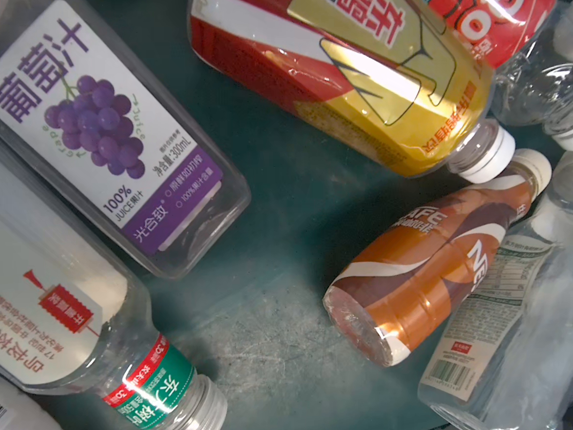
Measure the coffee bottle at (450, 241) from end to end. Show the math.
True size ≈ 17.2 cm
Endpoints: (349, 338), (542, 154)
Size in the image = √((542 - 349)² + (338 - 154)²) = 267 px
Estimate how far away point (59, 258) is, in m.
0.139
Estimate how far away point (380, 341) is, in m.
0.180
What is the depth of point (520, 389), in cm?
18.9
